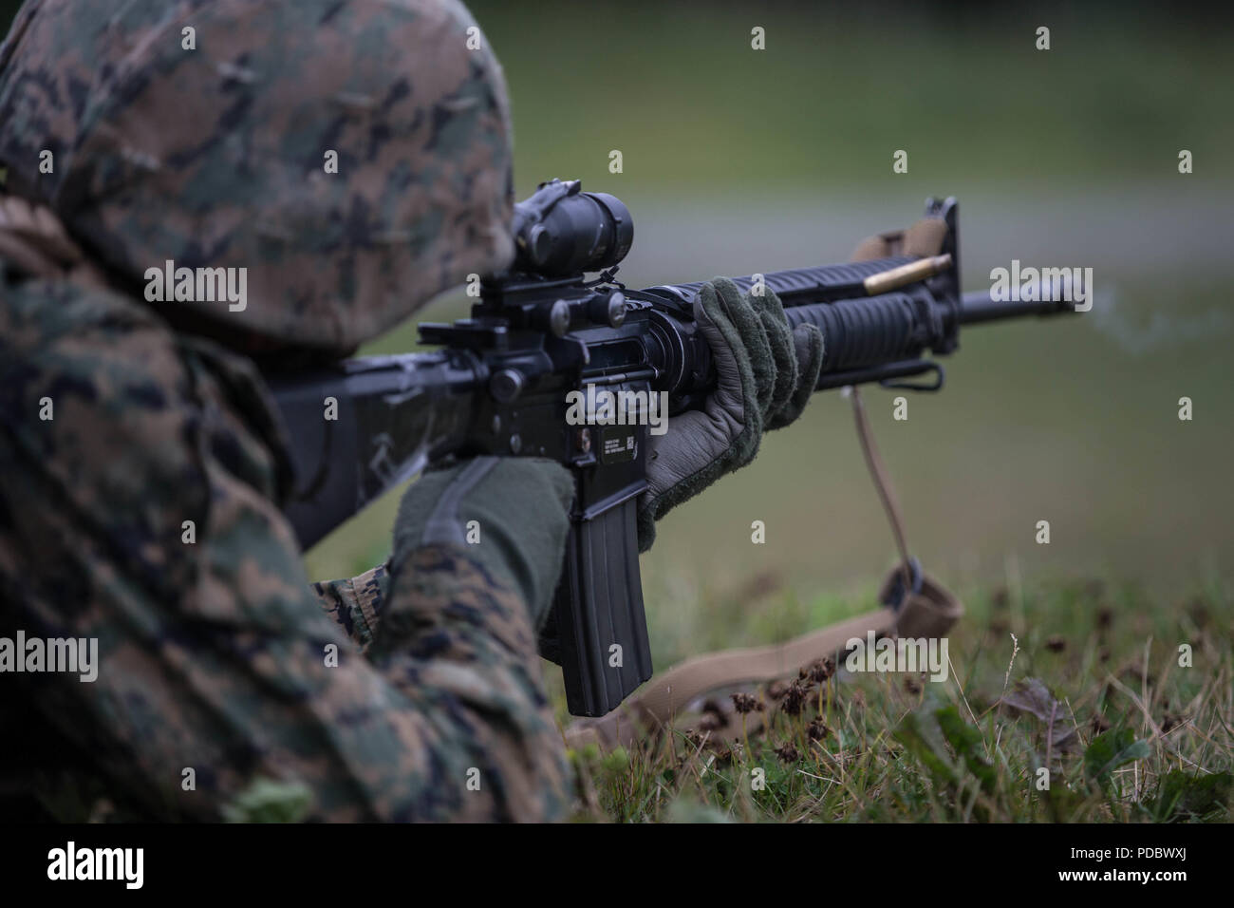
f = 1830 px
**Is the green glove at (x=737, y=399)'s width under 0.07 m?**
no

**How far is the green glove at (x=737, y=399) from where the picture was taken in meters? Round it. Digits only.**
1.3

